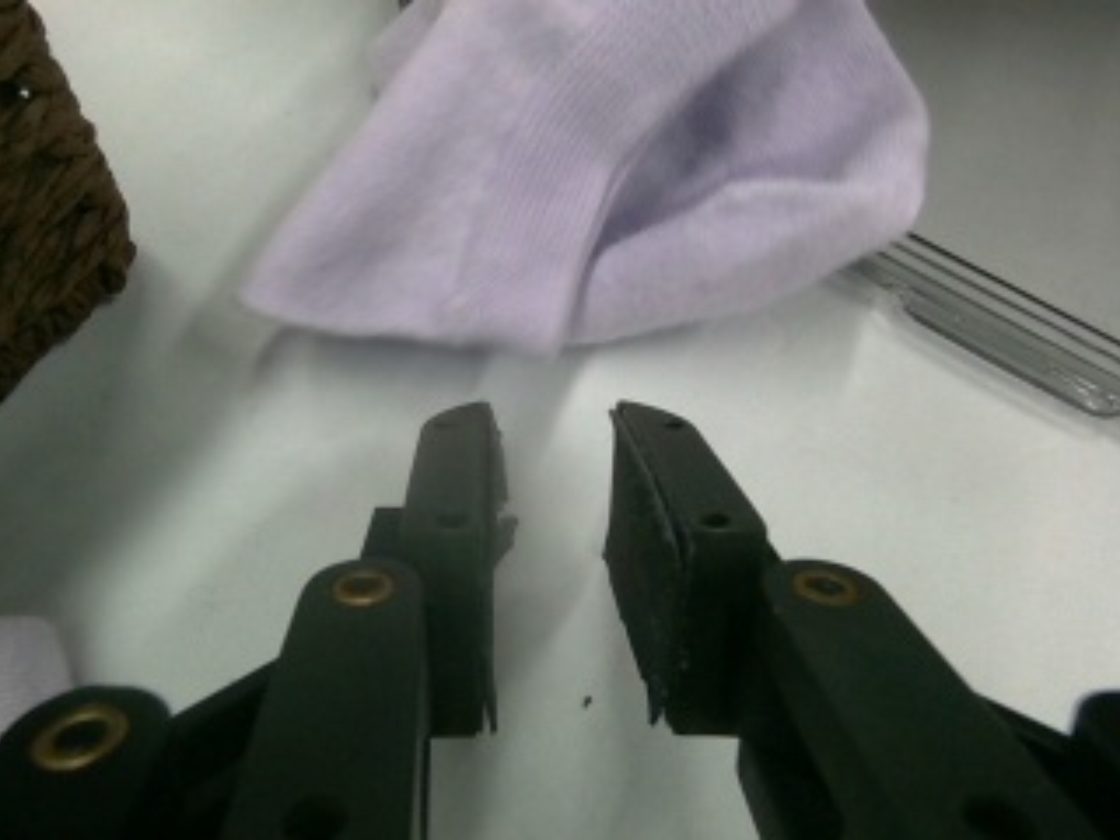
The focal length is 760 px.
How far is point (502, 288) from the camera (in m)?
0.100
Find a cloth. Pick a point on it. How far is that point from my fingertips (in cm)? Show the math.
Where the fingertips would meet: at (545, 470), depth ≈ 11.4 cm
Cloth: at (624, 162), depth ≈ 10.0 cm
Forward = object depth - fingertip depth = 10.0 - 11.4 = -1.4 cm
Right of the fingertips ≈ 0.9 cm
Down from the fingertips ≈ -4.1 cm
Distance = √(forward² + right² + down²) = √((-1.4)² + 0.9² + (-4.1)²) = 4.4 cm
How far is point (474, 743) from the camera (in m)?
0.103
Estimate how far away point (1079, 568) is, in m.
0.125
